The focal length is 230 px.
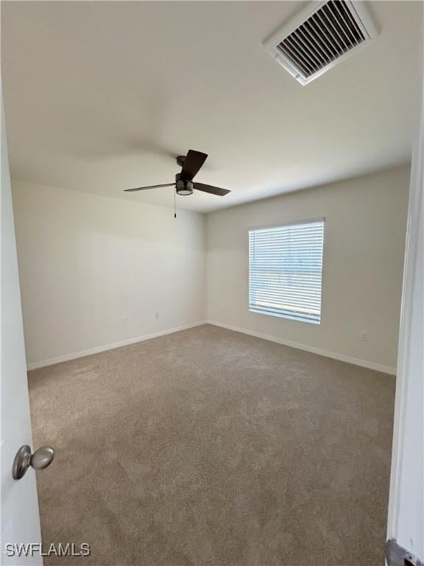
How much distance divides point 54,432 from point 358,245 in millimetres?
3802

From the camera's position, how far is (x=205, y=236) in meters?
4.96

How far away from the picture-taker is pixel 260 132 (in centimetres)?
187

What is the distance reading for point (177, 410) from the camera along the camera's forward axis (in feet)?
7.08

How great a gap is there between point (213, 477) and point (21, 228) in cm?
341

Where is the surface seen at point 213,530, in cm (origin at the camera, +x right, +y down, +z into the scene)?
(1, 129, 120)

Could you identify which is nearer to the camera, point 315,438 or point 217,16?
point 217,16

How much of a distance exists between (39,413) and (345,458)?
8.53 feet

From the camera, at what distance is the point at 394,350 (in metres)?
2.79

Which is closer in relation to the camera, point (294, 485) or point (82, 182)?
point (294, 485)

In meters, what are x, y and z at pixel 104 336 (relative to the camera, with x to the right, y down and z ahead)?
(-1.72, 0.86, 3.68)

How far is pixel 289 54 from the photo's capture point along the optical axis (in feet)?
3.88

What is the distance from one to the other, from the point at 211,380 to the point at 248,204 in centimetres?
303

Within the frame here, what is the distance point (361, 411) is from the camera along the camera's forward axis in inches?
83.2

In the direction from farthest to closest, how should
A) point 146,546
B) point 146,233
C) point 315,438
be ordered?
point 146,233 > point 315,438 > point 146,546

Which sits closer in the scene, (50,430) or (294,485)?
(294,485)

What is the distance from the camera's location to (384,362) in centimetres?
286

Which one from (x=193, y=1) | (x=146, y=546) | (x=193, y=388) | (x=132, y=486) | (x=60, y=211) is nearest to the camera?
(x=193, y=1)

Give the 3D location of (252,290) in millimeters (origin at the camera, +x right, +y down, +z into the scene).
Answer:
(754, 131, 4301)

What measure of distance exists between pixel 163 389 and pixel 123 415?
1.65ft

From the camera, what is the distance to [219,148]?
2.14 meters

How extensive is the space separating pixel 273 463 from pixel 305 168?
281cm

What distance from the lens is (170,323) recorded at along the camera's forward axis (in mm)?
4508
